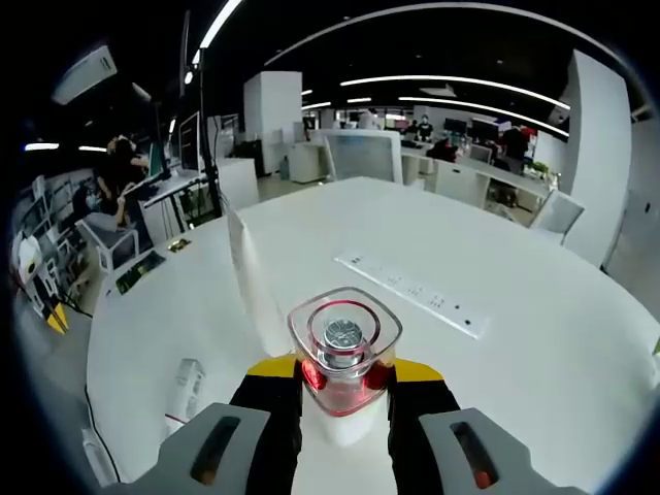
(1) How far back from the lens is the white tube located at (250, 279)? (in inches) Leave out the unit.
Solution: 5.7
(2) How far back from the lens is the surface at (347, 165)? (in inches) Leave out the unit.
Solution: 44.8
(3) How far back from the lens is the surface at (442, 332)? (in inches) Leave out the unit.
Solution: 10.5
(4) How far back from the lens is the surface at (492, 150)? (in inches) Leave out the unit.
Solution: 121.6
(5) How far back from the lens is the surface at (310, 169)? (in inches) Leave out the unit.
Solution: 145.3
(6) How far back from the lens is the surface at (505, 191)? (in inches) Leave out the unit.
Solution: 110.3
